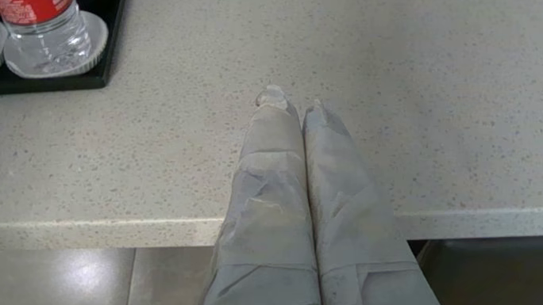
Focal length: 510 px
Q: What is the distance between the camera and point [155, 185]? [centimetres] Digits only.
A: 41.8
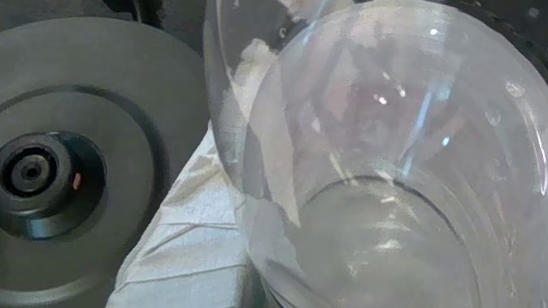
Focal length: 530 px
Q: What is the distance between the camera and point [58, 153]? [centimetres] Digits only.
A: 19.0
